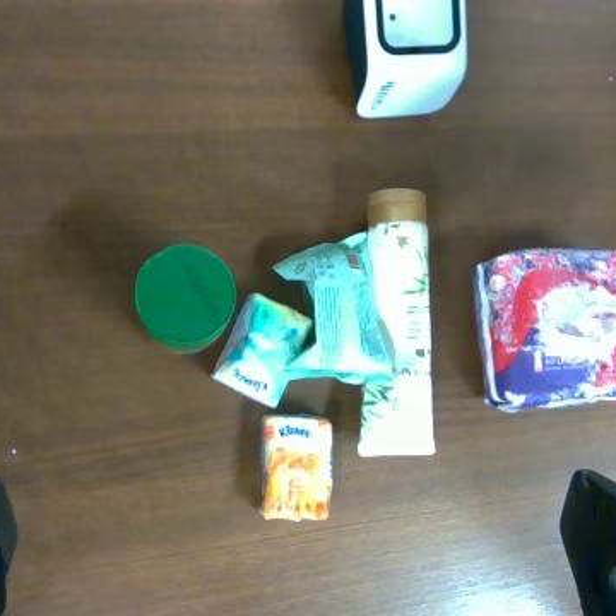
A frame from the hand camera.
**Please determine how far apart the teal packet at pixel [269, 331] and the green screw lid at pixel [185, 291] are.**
Between the teal packet at pixel [269, 331] and the green screw lid at pixel [185, 291], the distance is 8 centimeters.

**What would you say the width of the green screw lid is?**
To grasp the green screw lid, the gripper must open about 6 centimeters.

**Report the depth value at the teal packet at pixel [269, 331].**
The depth at the teal packet at pixel [269, 331] is 42 centimeters.

